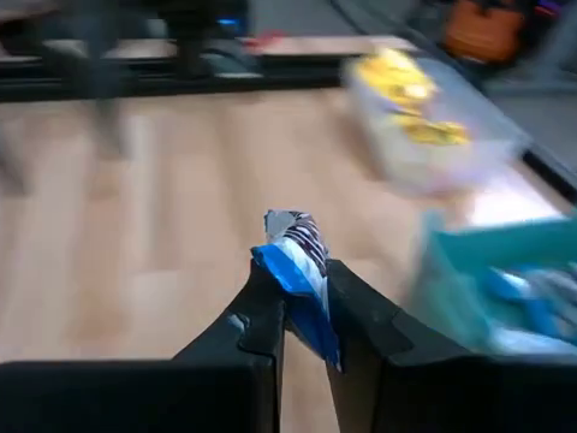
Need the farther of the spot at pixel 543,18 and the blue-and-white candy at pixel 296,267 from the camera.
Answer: spot at pixel 543,18
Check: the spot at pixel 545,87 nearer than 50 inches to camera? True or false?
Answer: False
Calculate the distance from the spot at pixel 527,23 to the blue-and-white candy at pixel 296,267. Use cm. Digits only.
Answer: 323.3
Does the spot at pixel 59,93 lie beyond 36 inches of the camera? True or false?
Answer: False
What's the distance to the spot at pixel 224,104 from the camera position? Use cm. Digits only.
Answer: 50.1
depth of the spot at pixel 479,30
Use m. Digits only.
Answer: 2.609
